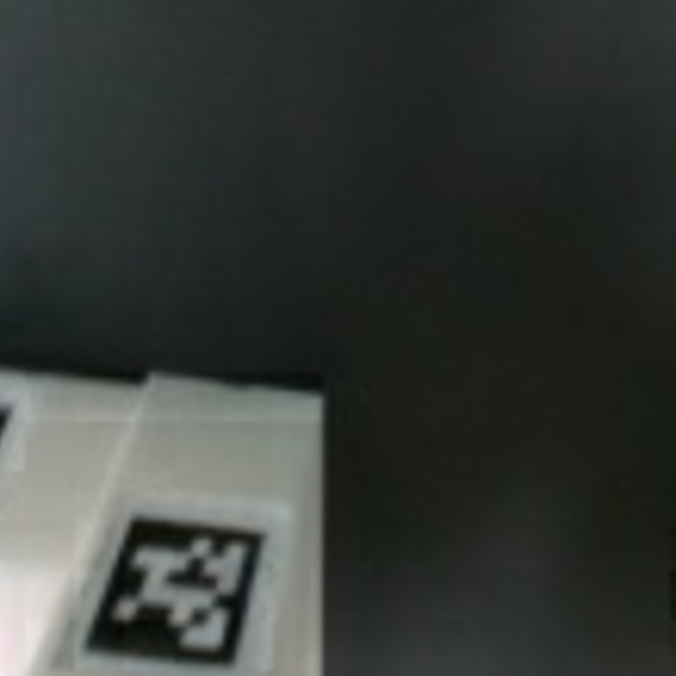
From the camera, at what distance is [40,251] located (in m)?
0.17

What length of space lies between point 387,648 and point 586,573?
0.122 feet

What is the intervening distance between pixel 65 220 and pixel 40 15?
1.9 centimetres

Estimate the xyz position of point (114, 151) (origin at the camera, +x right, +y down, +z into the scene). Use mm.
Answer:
(-36, -17, 164)

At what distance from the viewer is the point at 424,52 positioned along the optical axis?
15.4cm

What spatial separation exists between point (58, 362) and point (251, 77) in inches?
1.79

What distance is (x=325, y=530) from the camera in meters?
0.18

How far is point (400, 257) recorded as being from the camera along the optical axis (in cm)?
16.3

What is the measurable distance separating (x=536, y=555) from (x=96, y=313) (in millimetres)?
80

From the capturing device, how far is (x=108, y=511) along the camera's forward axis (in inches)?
5.94

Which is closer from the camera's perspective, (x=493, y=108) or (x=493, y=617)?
(x=493, y=108)

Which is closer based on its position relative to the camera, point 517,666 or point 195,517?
point 195,517

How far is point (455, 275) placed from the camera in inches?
6.38

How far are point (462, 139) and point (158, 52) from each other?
49 millimetres

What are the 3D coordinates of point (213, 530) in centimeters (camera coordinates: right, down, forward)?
(-1.8, 1.6, 14.8)

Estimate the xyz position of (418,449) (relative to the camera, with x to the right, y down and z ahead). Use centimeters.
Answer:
(1.4, 1.1, 17.0)

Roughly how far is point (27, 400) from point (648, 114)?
106 millimetres

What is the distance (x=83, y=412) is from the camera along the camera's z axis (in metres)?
0.17

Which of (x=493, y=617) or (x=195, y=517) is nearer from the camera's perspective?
(x=195, y=517)

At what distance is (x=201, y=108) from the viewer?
0.528ft

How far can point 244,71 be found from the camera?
0.16 meters
